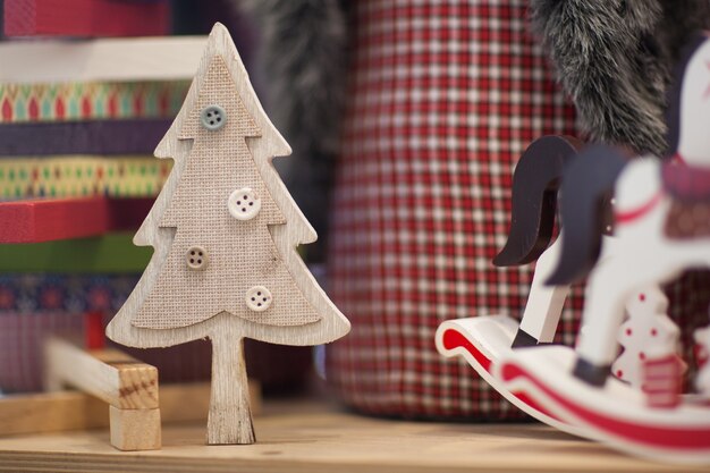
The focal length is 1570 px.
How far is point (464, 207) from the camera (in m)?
0.665
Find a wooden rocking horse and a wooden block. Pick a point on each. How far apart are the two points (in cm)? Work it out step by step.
Wooden rocking horse: pixel (520, 252), depth ≈ 59.2 cm
Wooden block: pixel (102, 374), depth ≈ 61.9 cm
Gap across the image ≈ 16.9 cm
Depth gap = 61.9 - 59.2 = 2.7 cm
Total distance = sqrt(gap across the image^2 + depth gap^2) = sqrt(16.9^2 + 2.7^2) = 17.1 cm
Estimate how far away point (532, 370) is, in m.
0.546
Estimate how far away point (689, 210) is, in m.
0.528
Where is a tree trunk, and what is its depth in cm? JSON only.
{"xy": [229, 394], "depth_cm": 58.9}
